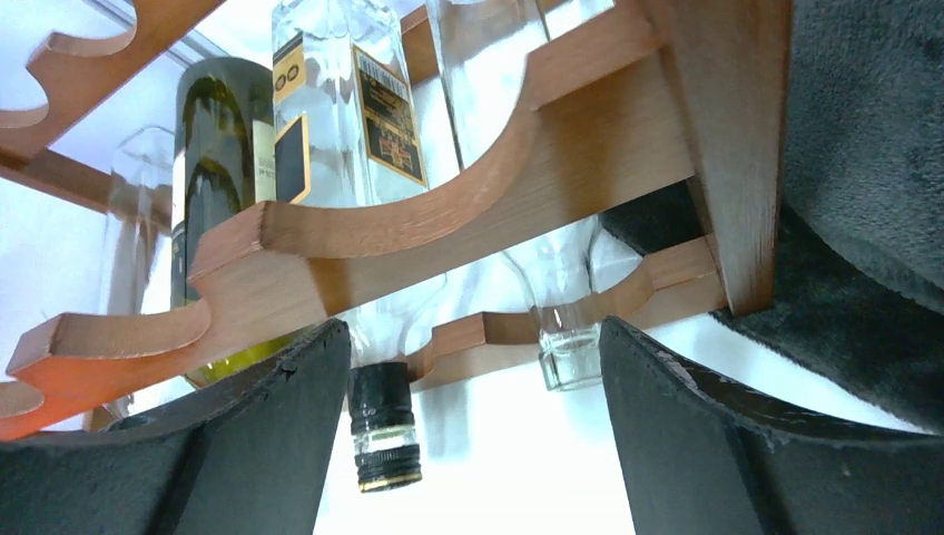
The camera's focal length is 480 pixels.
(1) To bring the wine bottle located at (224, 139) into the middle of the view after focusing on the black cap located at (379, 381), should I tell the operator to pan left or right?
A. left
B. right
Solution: A. left
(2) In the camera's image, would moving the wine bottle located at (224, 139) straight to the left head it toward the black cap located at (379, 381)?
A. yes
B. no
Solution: B. no
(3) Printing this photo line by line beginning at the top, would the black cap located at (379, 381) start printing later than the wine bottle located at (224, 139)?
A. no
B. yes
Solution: B. yes
